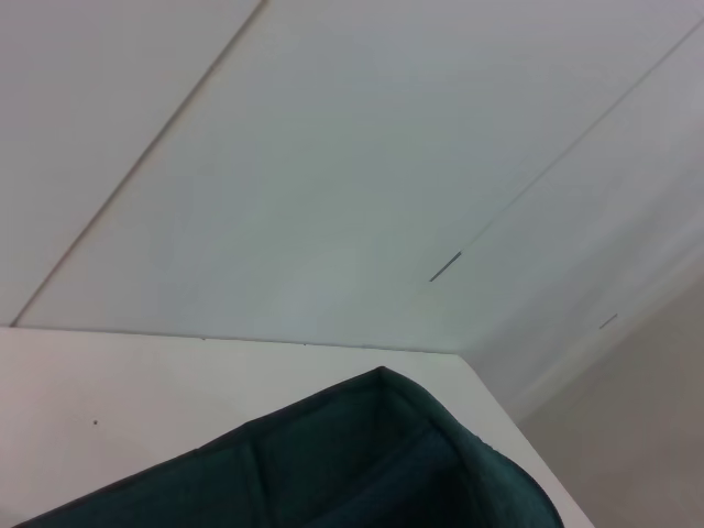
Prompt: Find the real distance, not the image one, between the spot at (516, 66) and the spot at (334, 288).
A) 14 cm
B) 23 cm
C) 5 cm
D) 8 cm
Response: B

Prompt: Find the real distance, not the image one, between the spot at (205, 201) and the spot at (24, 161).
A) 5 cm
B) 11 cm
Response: B

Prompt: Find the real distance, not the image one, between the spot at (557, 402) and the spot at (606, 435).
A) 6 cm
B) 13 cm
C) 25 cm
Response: B

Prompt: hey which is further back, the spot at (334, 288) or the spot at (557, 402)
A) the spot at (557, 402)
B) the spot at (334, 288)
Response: A

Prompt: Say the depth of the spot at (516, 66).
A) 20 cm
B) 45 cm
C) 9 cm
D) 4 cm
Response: B

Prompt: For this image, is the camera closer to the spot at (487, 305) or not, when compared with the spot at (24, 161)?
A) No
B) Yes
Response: A

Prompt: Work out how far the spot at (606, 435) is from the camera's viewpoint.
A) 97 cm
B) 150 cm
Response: B

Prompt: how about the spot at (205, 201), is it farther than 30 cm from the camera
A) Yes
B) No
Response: A

